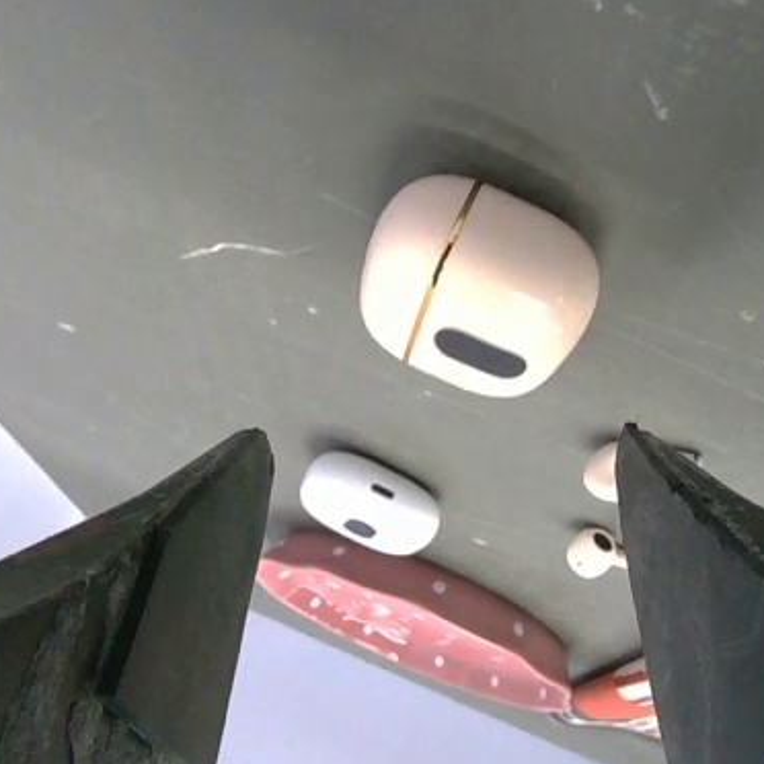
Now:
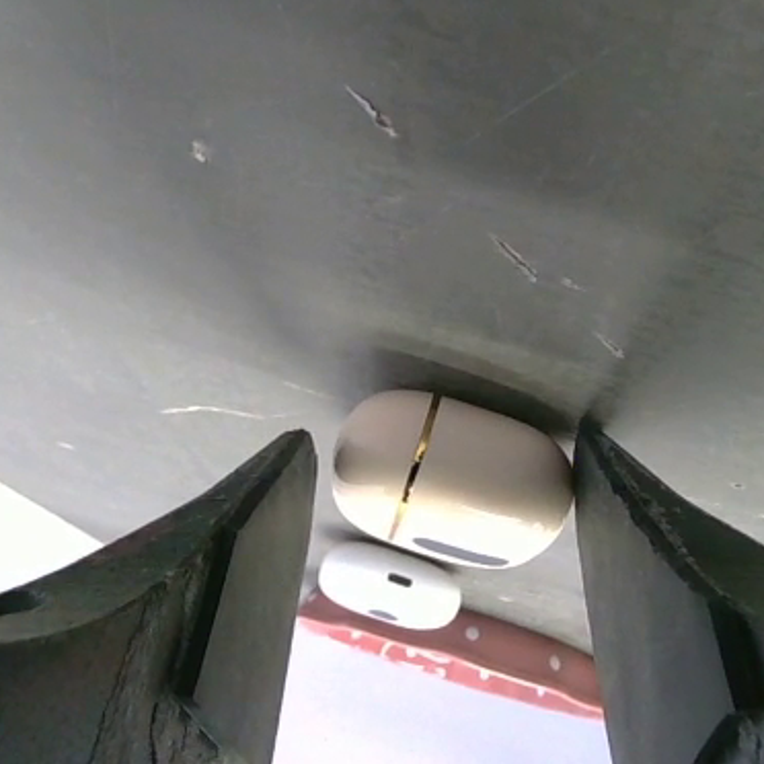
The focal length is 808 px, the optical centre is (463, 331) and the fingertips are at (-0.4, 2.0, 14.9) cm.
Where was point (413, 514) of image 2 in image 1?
[440, 298]
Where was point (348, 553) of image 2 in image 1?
[332, 463]
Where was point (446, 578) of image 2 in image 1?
[428, 498]
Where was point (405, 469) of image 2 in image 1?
[437, 253]
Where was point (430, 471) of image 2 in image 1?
[461, 253]
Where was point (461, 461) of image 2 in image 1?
[493, 244]
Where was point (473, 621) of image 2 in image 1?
[441, 575]
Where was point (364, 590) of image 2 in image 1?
[345, 502]
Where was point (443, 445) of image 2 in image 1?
[480, 219]
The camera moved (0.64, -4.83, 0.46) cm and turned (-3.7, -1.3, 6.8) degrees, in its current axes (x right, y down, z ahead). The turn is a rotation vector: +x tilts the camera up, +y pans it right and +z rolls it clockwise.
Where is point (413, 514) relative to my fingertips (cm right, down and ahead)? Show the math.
Match in image 1: (440, 298)
Lens distortion: small
With the camera's turn undone = (440, 298) rotated by (3.7, 1.3, -6.8) degrees = (451, 248)
Parallax in y = 248 − 514 = -266 px
Pixels from centre = 248 − 331 = -83 px
Depth = (focal length × move down − pixels from centre × move ahead) ÷ parallax = (808 × (-4.83) − (-83) × 0.46) ÷ (-266) = (-3902.64 − (-38.18)) ÷ (-266) = -3864.46 ÷ (-266) = 14.5 cm
Right of the camera = (x − centre x) × depth ÷ focal length = (413 − 463) × 14.5 ÷ 808 = -0.9 cm
Down from the camera = (y − centre y) × depth ÷ focal length = (514 − 331) × 14.5 ÷ 808 = 3.3 cm
From the fingertips = (right, down, depth) − fingertips = (-0.9, 3.3, 14.5) − (-0.4, 2.0, 14.9) = (-0.5, 1.3, -0.4) cm
Would closing now pinch that exact spot? yes
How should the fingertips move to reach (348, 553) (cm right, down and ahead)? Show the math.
Match in image 1: (332, 463)
Lens distortion: small
With the camera's turn undone = (332, 463) rotated by (3.7, 1.3, -6.8) degrees = (365, 423)
Parallax in y = 423 − 553 = -130 px
Pixels from centre = 423 − 331 = 92 px
Depth = (focal length × move down − pixels from centre × move ahead) ÷ parallax = (808 × (-4.83) − 92 × 0.46) ÷ (-130) = (-3902.64 − 42.32) ÷ (-130) = -3944.96 ÷ (-130) = 30.3 cm
Right of the camera = (x − centre x) × depth ÷ focal length = (348 − 463) × 30.3 ÷ 808 = -4.3 cm
Down from the camera = (y − centre y) × depth ÷ focal length = (553 − 331) × 30.3 ÷ 808 = 8.3 cm
From the fingertips = (right, down, depth) − fingertips = (-4.3, 8.3, 30.3) − (-0.4, 2.0, 14.9) = (-3.9, 6.3, 15.4) cm
Would closing now pinch that exact spot? no
